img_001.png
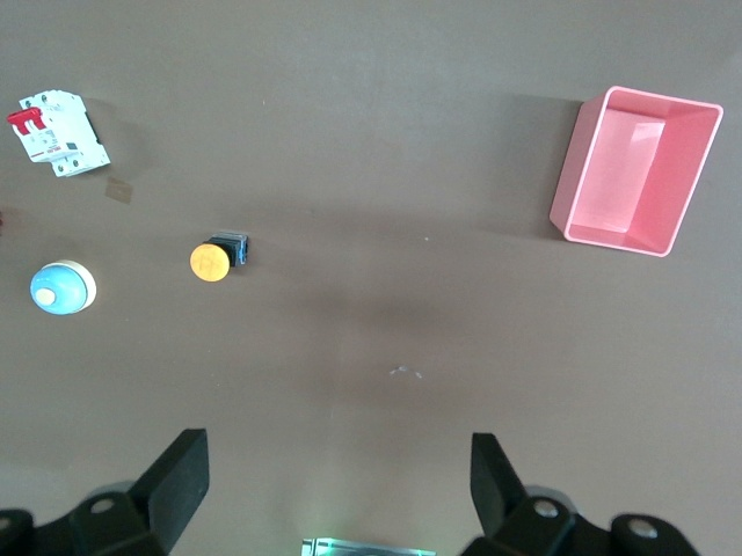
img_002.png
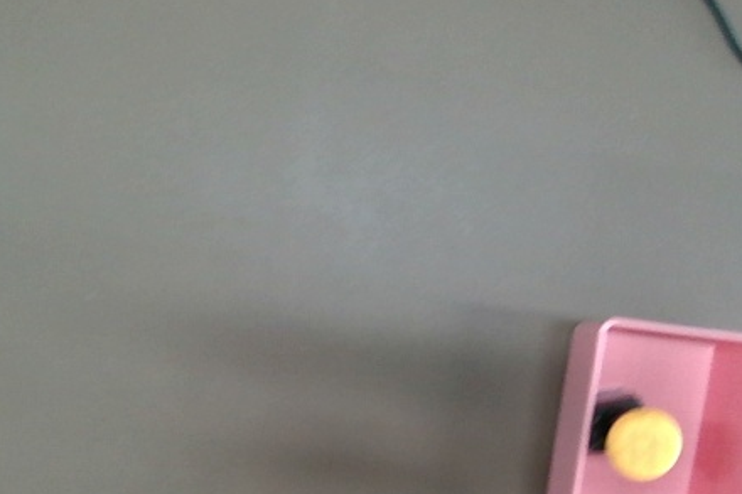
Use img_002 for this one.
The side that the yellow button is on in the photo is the right.
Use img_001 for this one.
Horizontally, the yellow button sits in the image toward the left.
